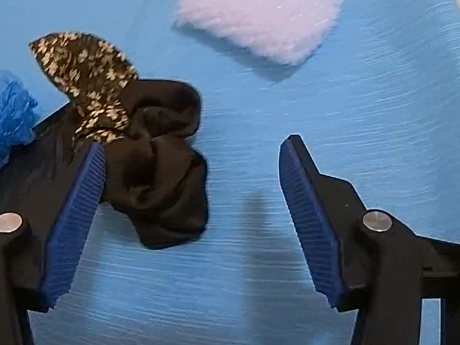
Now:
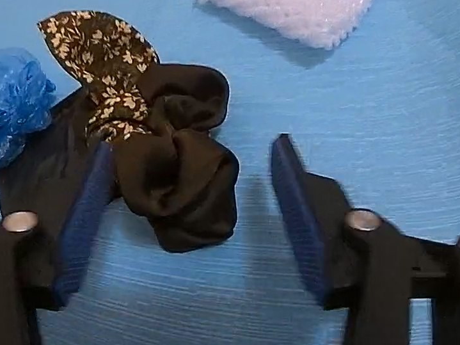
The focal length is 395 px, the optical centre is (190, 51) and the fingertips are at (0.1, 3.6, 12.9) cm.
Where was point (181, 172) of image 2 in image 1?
[157, 173]
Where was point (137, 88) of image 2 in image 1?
[119, 101]
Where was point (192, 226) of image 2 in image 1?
[168, 221]
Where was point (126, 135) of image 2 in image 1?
[109, 142]
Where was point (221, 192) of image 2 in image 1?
[193, 192]
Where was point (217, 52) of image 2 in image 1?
[193, 69]
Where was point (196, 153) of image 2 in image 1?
[169, 156]
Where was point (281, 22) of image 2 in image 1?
[250, 42]
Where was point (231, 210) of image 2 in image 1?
[204, 208]
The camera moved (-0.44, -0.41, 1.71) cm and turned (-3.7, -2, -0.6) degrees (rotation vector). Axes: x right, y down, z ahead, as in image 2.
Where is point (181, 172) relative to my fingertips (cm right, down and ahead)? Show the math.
Same point in image 1: (157, 173)
Lens distortion: small
Without the rotation = (157, 173) rotated by (3.7, 2, 0.6) degrees = (170, 145)
Parallax in y = 145 - 172 = -27 px
Pixels from centre = 145 - 51 = 94 px
Depth = (focal length * move down - pixels from centre * move ahead) / parallax = (395 * (-0.41) - 94 * 1.71) / (-27) = (-161.95 - 160.74) / (-27) = -322.69 / (-27) = 12.0 cm
Right of the camera = (x - centre x) * depth / focal length = (181 - 190) * 12.0 / 395 = -0.3 cm
Down from the camera = (y - centre y) * depth / focal length = (172 - 51) * 12.0 / 395 = 3.7 cm
Offset = (right, down, depth) - fingertips = (-0.3, 3.7, 12.0) - (0.1, 3.6, 12.9) = (-0.4, 0.1, -0.9) cm
Is that point where the fingertips would close? yes
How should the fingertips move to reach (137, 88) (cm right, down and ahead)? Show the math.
Same point in image 1: (119, 101)
Lens distortion: small
Without the rotation = (119, 101) rotated by (3.7, 2, 0.6) degrees = (133, 74)
Parallax in y = 74 - 88 = -14 px
Pixels from centre = 74 - 51 = 23 px
Depth = (focal length * move down - pixels from centre * move ahead) / parallax = (395 * (-0.41) - 23 * 1.71) / (-14) = (-161.95 - 39.33) / (-14) = -201.28 / (-14) = 14.4 cm
Right of the camera = (x - centre x) * depth / focal length = (137 - 190) * 14.4 / 395 = -1.9 cm
Down from the camera = (y - centre y) * depth / focal length = (88 - 51) * 14.4 / 395 = 1.3 cm
Offset = (right, down, depth) - fingertips = (-1.9, 1.3, 14.4) - (0.1, 3.6, 12.9) = (-2.0, -2.3, 1.5) cm
Is that point where the fingertips would close? no
